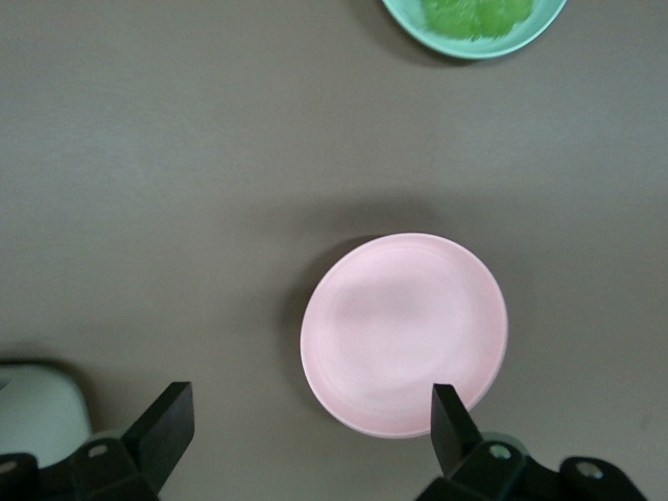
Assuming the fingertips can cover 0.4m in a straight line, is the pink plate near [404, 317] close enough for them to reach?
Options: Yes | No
Yes
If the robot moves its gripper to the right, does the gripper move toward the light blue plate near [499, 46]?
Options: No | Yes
Yes
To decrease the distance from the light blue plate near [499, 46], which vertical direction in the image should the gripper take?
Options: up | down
up
